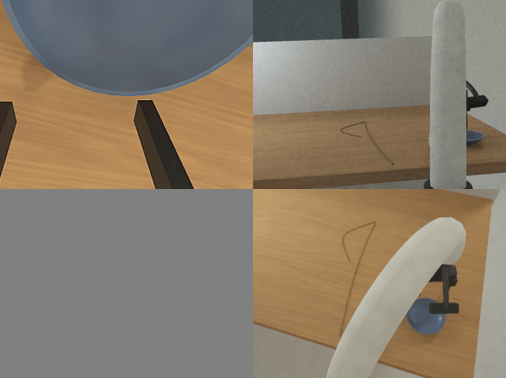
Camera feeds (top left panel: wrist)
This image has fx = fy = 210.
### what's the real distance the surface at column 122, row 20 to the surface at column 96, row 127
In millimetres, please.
83 millimetres

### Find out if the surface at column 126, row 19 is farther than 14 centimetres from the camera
no

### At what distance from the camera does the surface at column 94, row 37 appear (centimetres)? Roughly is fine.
10 centimetres

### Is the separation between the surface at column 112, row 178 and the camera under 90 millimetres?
no

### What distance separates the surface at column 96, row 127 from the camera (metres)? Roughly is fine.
0.16 metres

